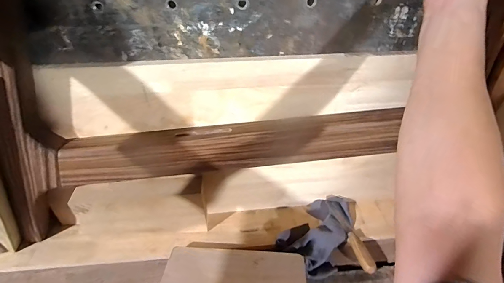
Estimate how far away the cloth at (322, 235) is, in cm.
60.2
